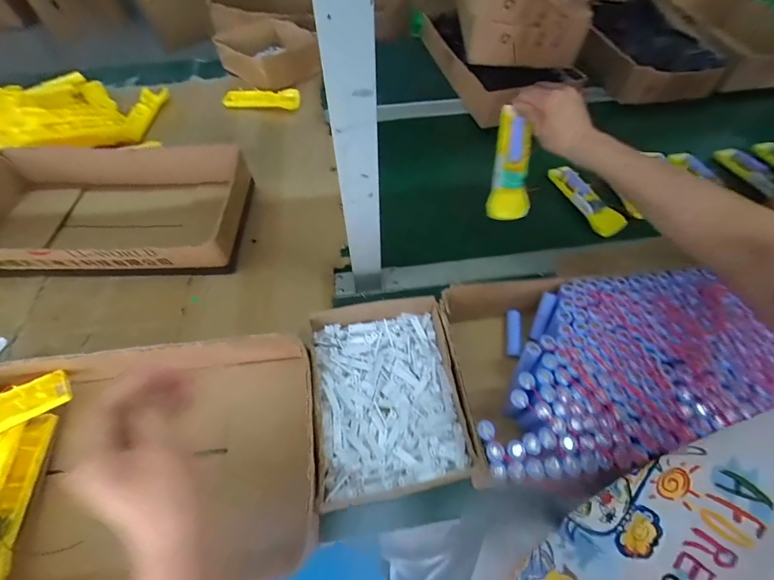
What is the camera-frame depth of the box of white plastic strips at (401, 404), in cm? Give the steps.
Edges: (388, 300), (388, 500)
Actual span across the view: about 24.0 cm
Span in pixels = 500 - 300 = 200 px
Focal length: about 350 px
Depth = focal length * actual span / span in pixels = 350 * 24.0 / 200 = 42.0 cm
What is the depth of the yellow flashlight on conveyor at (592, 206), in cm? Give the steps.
Edges: (550, 169), (618, 232)
Actual span across the view: about 16.4 cm
Span in pixels = sqrt((618 - 550)^2 + (232 - 169)^2) = 93 px
Depth = focal length * actual span / span in pixels = 350 * 16.4 / 93 = 61.7 cm
